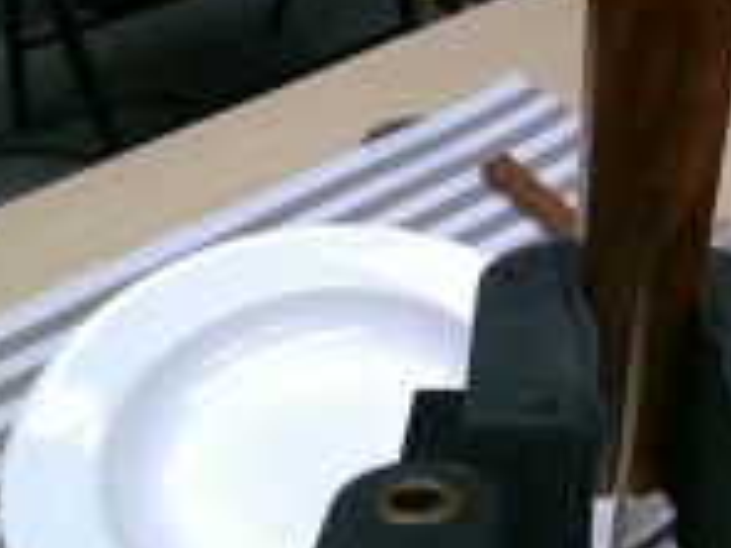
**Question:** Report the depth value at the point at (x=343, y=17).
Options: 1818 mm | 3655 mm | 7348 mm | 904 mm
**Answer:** 1818 mm

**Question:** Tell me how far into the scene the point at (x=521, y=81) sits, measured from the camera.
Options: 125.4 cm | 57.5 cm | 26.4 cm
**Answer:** 57.5 cm

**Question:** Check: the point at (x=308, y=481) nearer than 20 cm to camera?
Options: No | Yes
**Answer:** No

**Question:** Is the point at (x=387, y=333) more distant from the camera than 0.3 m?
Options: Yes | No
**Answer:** Yes

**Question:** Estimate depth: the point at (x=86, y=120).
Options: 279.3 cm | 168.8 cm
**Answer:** 168.8 cm

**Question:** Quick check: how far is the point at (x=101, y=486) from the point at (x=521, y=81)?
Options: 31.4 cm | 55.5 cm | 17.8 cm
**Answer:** 31.4 cm

